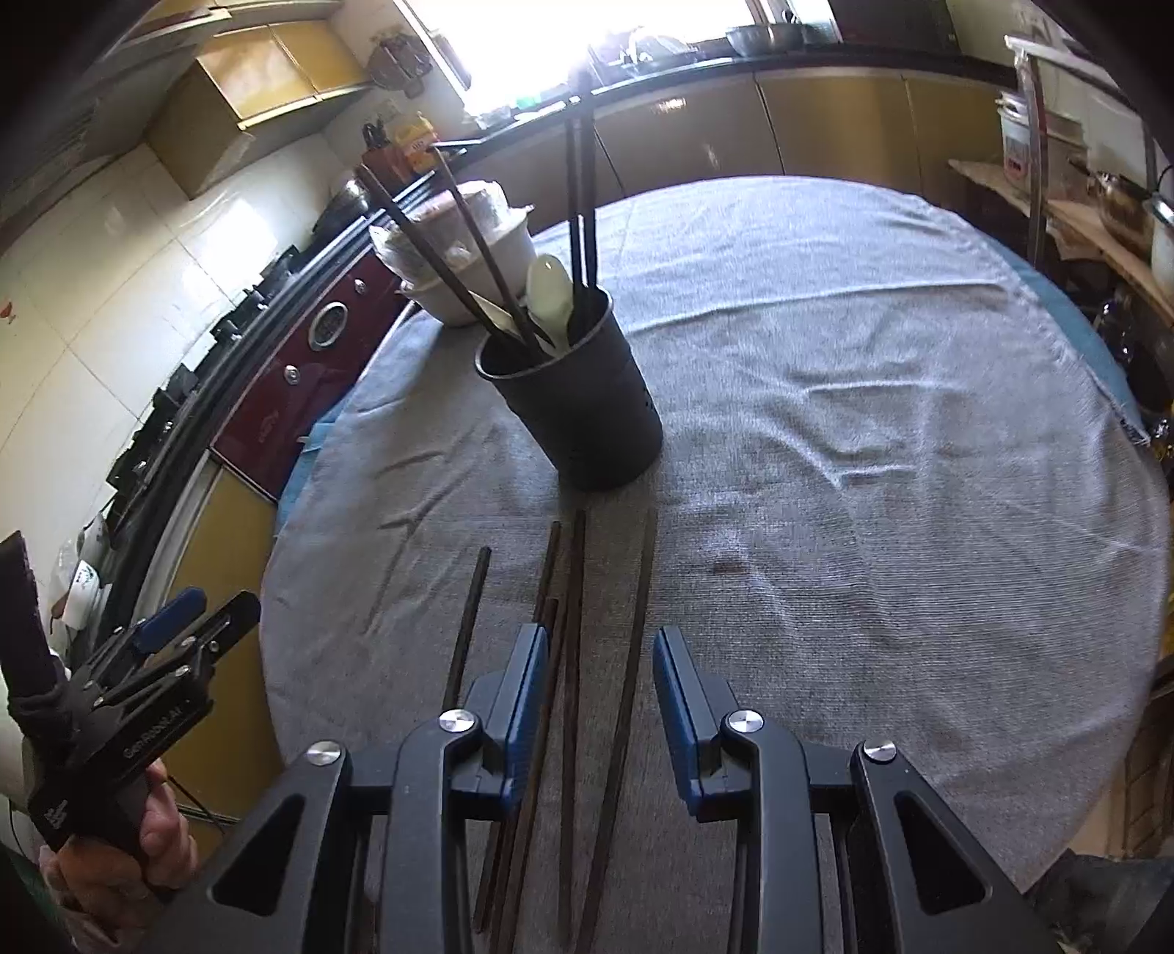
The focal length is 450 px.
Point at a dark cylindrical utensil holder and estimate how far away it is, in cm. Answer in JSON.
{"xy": [588, 409], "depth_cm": 23.0}
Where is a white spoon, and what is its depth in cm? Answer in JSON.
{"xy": [548, 282], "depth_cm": 23.6}
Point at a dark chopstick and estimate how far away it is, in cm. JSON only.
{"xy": [601, 856], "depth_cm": 16.9}
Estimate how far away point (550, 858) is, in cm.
17.5
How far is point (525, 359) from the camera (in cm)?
25.3
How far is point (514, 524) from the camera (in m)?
0.299
